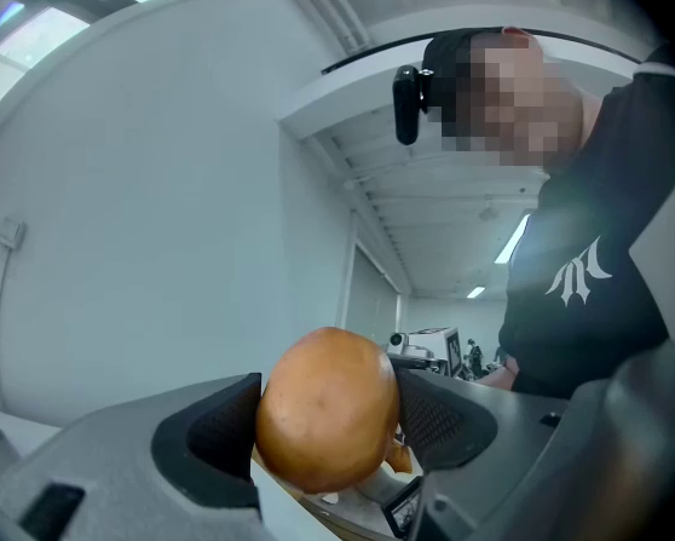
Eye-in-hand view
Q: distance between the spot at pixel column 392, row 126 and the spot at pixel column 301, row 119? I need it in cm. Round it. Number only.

72

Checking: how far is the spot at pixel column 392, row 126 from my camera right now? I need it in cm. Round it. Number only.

126

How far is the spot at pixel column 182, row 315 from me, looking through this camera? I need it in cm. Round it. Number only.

60

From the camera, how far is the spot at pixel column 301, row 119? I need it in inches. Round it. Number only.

42

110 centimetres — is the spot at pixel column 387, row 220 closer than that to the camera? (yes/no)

No.

